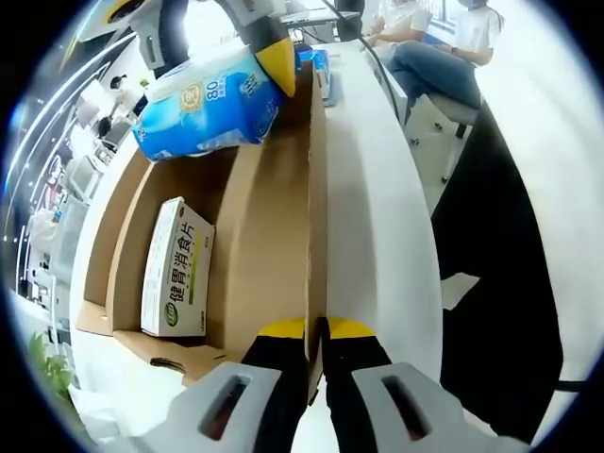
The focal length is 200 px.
> Which one is closer to the lens, the point at (x=341, y=320) or the point at (x=169, y=338), in this image?
the point at (x=341, y=320)
> In the actual world, the point at (x=233, y=122) is how far from the point at (x=292, y=202)? (in mm)
116 mm
> What is the distance between the point at (x=329, y=60) and the point at (x=169, y=338), measured point to point? (in mm)
567 mm
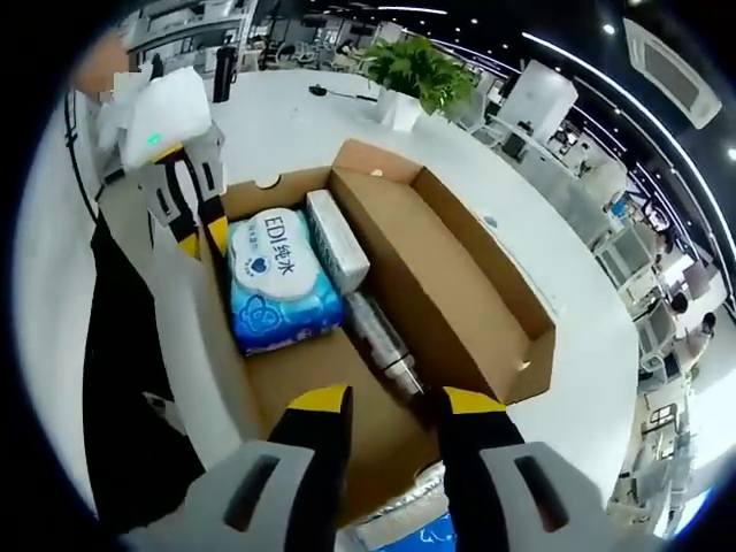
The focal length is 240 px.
> Which one is closer to the lens, the point at (x=508, y=153) or the point at (x=282, y=231), in this image?
the point at (x=282, y=231)
> In the actual world, the point at (x=405, y=179) is how far from the point at (x=534, y=117)? (in mm)
4967 mm
> What is the distance between the point at (x=217, y=261) and the point at (x=282, y=231), measured point to point? (in mm)
76 mm
